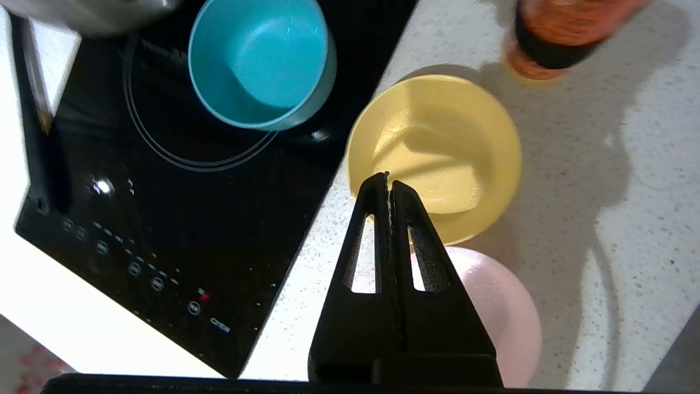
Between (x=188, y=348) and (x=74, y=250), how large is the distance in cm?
16.2

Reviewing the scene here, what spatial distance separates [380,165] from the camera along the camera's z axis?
0.938ft

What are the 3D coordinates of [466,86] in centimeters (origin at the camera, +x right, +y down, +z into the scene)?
(8.1, -8.0, 24.9)

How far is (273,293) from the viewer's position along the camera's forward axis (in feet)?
1.071

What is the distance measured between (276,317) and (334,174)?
5.63 inches

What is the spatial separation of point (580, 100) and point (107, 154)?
42.5 centimetres

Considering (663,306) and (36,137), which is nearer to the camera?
(663,306)

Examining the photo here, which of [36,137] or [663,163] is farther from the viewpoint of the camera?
[36,137]

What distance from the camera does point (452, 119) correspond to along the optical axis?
270 millimetres

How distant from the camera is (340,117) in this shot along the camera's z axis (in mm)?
302

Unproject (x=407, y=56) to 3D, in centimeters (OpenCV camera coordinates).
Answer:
(4.5, -11.5, 28.5)

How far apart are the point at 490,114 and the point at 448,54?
0.207ft

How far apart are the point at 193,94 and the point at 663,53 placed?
0.373m

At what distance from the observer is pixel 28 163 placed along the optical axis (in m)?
0.365

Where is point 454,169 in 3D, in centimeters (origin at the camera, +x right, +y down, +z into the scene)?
(7.9, -2.4, 27.4)

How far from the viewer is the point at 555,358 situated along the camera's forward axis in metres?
0.276

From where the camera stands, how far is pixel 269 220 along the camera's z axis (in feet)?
1.062

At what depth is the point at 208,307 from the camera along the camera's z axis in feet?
1.121

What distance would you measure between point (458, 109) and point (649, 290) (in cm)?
19.3

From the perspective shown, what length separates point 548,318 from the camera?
275 millimetres

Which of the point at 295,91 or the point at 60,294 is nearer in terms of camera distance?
the point at 295,91
